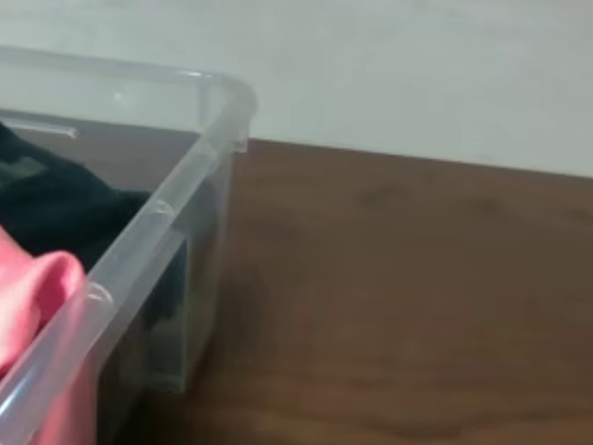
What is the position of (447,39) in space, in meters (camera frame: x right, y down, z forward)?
(0.123, -0.147, 0.568)

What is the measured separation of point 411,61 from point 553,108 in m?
0.126

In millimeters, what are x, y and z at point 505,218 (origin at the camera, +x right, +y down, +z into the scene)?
(162, -3, 534)

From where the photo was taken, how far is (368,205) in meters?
0.536

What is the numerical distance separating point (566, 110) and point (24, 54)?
0.425 meters

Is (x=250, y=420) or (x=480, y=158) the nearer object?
(x=250, y=420)

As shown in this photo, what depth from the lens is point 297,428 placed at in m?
0.331

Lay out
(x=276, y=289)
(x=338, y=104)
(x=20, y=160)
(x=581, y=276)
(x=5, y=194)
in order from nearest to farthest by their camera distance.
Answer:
(x=5, y=194) < (x=20, y=160) < (x=276, y=289) < (x=581, y=276) < (x=338, y=104)

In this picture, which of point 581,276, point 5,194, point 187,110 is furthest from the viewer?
point 581,276

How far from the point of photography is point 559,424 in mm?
345

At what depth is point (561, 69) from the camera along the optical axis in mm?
567

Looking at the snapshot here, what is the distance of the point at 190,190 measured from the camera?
9.94 inches

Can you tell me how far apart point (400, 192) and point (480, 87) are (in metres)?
0.115

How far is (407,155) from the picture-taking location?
0.619 meters

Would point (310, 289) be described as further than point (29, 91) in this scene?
Yes

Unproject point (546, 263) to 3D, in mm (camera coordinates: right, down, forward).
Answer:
(175, 29, 481)

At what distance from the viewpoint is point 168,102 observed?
0.354 metres

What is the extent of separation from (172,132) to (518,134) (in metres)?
0.348

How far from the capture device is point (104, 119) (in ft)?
1.196

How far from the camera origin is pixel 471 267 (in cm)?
46.9

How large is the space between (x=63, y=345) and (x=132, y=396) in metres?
0.163

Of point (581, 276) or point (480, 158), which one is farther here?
point (480, 158)
